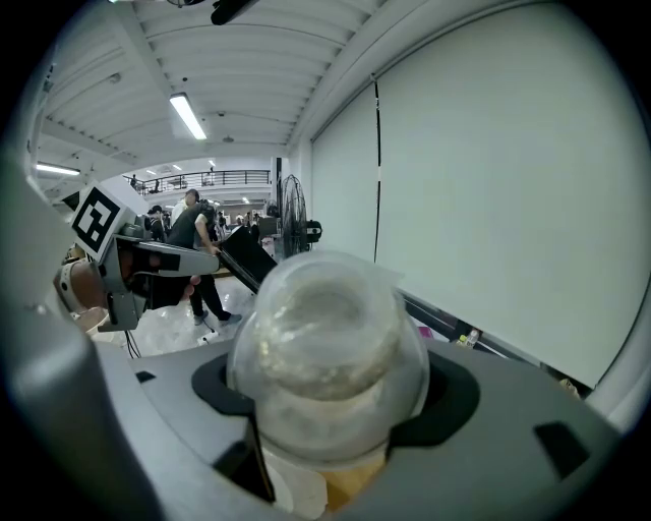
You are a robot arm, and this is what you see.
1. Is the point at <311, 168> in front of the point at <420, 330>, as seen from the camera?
no
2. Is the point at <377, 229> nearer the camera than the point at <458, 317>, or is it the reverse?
the point at <458, 317>
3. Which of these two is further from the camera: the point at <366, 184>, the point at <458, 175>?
the point at <366, 184>
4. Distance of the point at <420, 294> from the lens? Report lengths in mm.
~967 millimeters
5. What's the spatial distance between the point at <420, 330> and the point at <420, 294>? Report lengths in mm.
~258 millimeters
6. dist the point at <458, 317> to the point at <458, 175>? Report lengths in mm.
~814 millimeters
